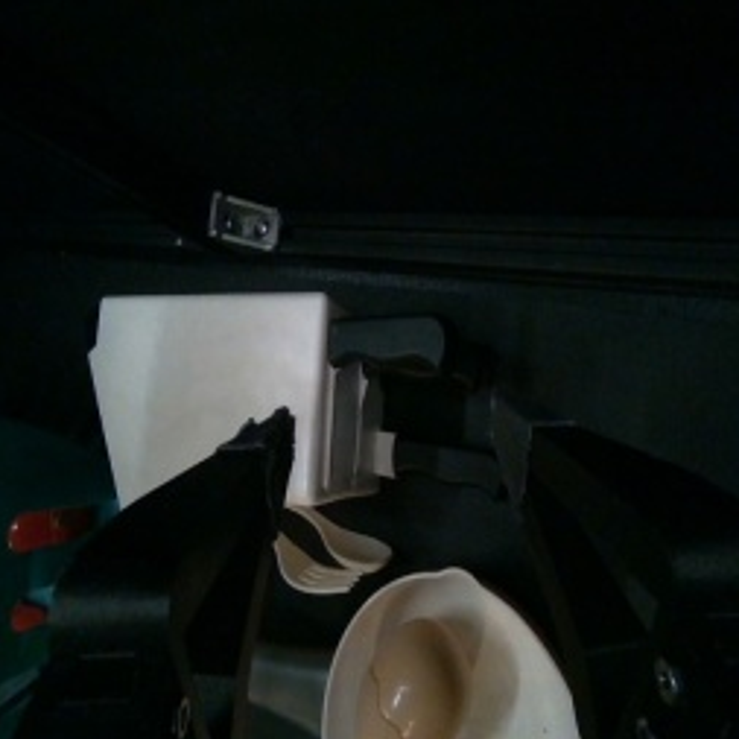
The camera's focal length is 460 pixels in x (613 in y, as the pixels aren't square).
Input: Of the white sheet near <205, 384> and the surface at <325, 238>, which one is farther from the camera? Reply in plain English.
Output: Between the surface at <325, 238> and the white sheet near <205, 384>, the one lying at greater depth is the surface at <325, 238>.
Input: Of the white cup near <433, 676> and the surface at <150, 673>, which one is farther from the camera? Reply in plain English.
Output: Between the surface at <150, 673> and the white cup near <433, 676>, the one lying at greater depth is the white cup near <433, 676>.
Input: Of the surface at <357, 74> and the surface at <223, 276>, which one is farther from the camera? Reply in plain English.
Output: Between the surface at <223, 276> and the surface at <357, 74>, the one lying at greater depth is the surface at <223, 276>.
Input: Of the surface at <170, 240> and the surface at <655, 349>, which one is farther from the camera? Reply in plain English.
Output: Between the surface at <655, 349> and the surface at <170, 240>, the one lying at greater depth is the surface at <170, 240>.
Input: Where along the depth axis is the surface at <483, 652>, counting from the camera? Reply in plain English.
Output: Measured from the camera, the surface at <483, 652> is 20.0 cm away.
